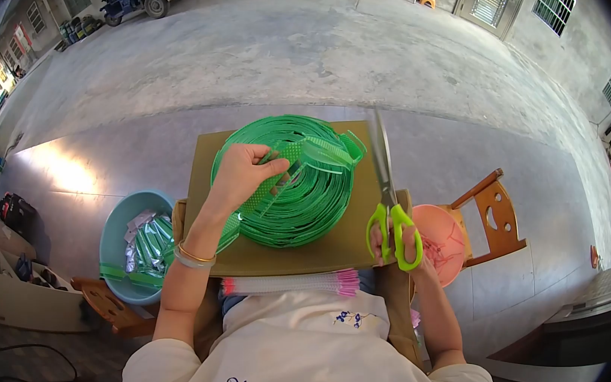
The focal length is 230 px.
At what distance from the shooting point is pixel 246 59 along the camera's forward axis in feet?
4.80

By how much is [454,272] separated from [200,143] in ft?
2.55

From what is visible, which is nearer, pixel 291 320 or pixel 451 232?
pixel 291 320

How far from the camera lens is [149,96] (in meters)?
1.35

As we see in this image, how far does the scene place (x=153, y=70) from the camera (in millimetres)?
1495

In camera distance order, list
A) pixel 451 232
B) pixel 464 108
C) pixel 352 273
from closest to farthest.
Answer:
pixel 352 273
pixel 451 232
pixel 464 108

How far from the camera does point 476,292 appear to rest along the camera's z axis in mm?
779

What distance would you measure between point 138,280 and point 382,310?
654mm

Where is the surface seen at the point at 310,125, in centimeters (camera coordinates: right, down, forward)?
(1.1, -14.1, 48.6)

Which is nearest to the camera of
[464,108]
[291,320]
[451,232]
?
[291,320]

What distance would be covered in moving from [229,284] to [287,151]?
0.834ft

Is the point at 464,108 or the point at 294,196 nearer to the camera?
the point at 294,196

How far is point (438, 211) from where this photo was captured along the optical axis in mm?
628

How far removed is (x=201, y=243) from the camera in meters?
0.26

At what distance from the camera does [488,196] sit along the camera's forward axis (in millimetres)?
531

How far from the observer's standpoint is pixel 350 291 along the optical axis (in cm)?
37.9

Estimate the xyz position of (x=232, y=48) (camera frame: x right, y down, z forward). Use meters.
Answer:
(-0.579, -1.146, 1.528)

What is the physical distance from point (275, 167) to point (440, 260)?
61.2 cm

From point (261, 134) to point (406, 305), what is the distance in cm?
46.4

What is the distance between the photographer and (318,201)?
41.3cm

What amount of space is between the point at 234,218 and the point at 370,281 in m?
0.32

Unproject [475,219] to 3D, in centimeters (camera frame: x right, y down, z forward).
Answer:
(87.5, 14.6, 94.5)
